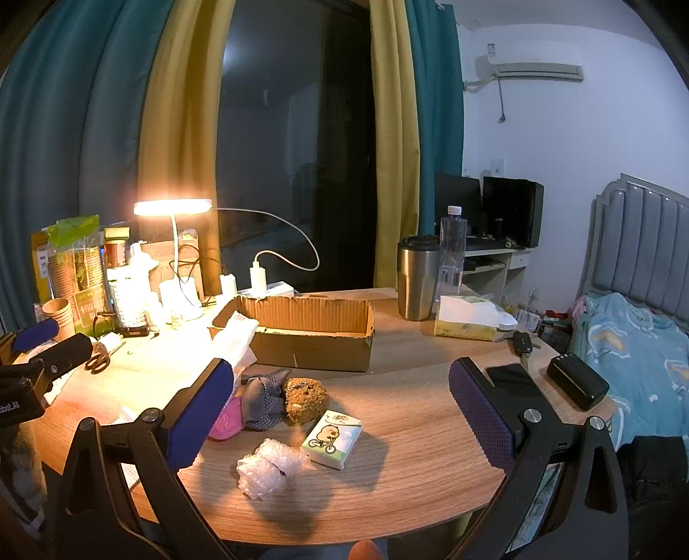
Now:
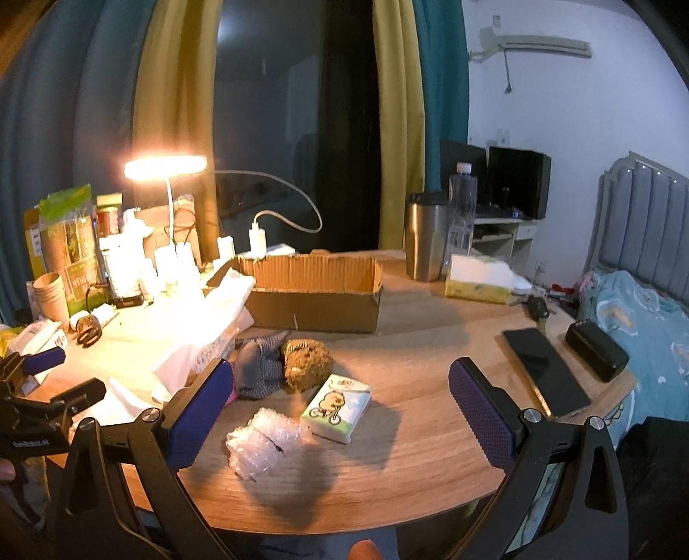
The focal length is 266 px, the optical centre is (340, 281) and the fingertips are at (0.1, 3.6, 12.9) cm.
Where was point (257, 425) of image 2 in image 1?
[263, 453]
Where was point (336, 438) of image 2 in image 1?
[332, 465]
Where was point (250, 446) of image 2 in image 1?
[258, 471]
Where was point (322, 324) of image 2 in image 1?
[320, 363]
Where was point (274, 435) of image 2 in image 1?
[278, 462]
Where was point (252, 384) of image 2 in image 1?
[258, 418]
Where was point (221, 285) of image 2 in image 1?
[227, 327]
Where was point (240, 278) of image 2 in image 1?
[245, 321]
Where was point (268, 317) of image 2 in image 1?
[270, 356]
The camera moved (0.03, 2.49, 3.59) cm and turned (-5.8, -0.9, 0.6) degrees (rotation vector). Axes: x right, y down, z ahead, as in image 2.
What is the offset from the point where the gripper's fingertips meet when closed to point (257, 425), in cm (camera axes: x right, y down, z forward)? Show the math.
In image 1: (263, 453)
Lens distortion: too large to triangulate
Depth by eye ≈ 19.1 cm
Right of the camera ≈ -7.0 cm
Down from the camera ≈ 12.0 cm
Offset = (right, down, depth) - fingertips = (-7.0, 12.0, 19.1) - (0.1, 3.6, 12.9) = (-7.1, 8.4, 6.2) cm
Between the fingers? no
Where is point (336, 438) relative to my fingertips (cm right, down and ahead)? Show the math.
In image 1: (332, 465)
Lens distortion: too large to triangulate
Depth by eye ≈ 20.2 cm
Right of the camera ≈ -0.3 cm
Down from the camera ≈ 13.6 cm
Offset = (right, down, depth) - fingertips = (-0.3, 13.6, 20.2) - (0.1, 3.6, 12.9) = (-0.4, 10.0, 7.3) cm
Between the fingers? no
